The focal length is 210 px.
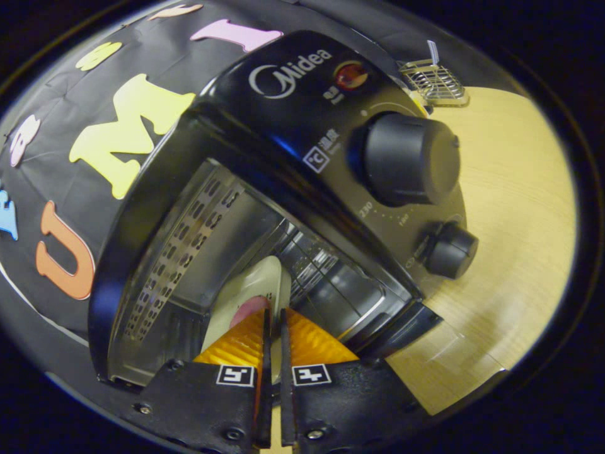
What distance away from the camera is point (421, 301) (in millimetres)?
115

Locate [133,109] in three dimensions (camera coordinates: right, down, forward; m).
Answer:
(-0.438, -0.377, 0.308)

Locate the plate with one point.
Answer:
(258, 281)

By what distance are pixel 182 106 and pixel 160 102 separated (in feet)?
0.242

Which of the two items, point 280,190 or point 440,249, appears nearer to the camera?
point 280,190

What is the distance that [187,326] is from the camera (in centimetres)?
23.8

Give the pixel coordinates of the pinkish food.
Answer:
[247, 311]

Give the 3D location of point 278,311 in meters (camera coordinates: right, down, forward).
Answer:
(-0.015, 0.069, 0.136)

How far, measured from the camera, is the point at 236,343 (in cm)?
8.4

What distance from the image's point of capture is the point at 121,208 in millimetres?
42

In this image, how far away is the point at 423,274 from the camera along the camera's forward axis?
0.307 feet

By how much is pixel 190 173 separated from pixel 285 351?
9.6cm

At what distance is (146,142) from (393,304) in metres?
0.597

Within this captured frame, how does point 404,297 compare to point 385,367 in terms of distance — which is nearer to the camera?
point 385,367

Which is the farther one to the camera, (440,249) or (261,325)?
(261,325)

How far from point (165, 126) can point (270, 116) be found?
1.758 feet

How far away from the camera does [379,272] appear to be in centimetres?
8.6

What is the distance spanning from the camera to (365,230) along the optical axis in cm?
6.6

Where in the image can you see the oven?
(271, 76)

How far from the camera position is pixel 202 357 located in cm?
6.5
